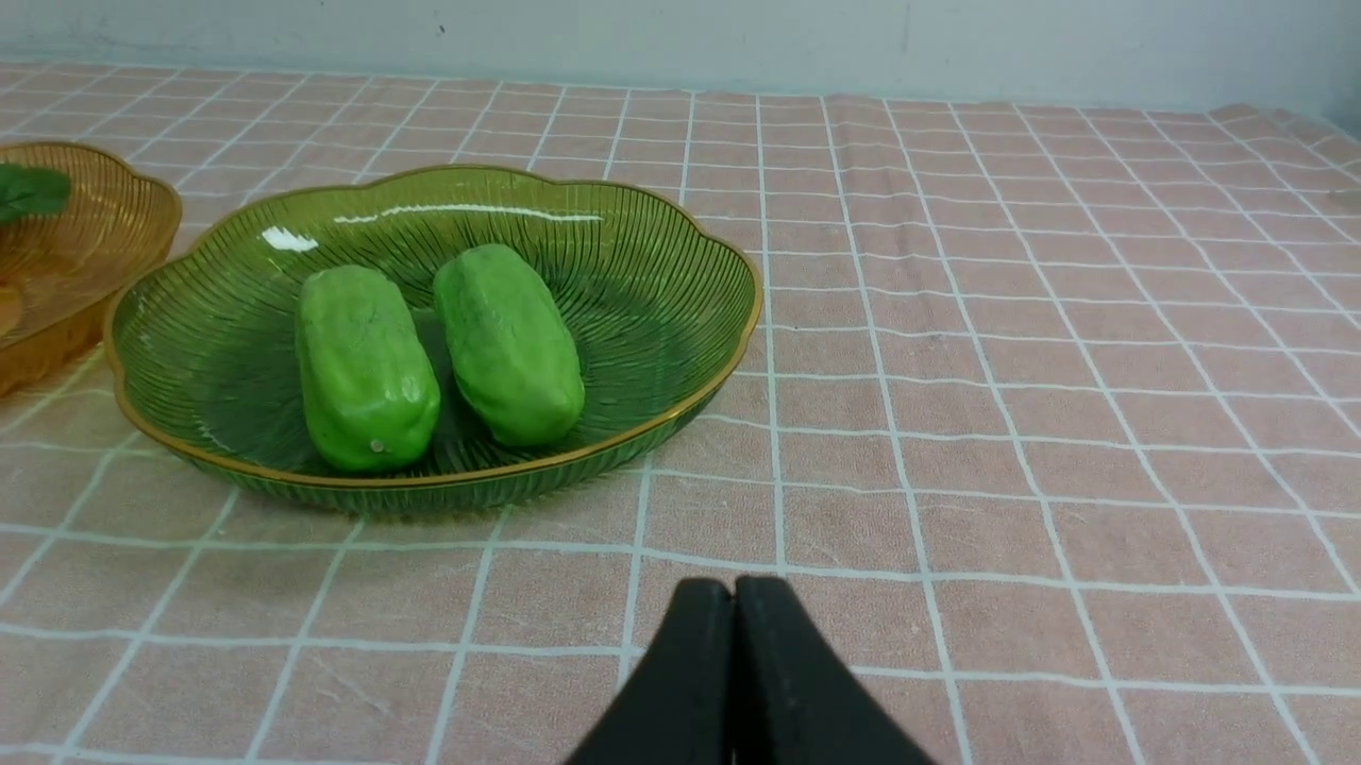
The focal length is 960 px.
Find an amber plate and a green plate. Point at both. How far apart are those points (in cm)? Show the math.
Amber plate: pixel (72, 253), depth ≈ 47.5 cm
Green plate: pixel (654, 285), depth ≈ 45.8 cm
Gap across the image ≈ 28.7 cm
Depth gap = 47.5 - 45.8 = 1.7 cm
Total distance = sqrt(gap across the image^2 + depth gap^2) = sqrt(28.7^2 + 1.7^2) = 28.8 cm
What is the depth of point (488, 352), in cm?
35.0
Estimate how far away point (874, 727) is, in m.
0.081
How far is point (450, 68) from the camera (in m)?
0.742
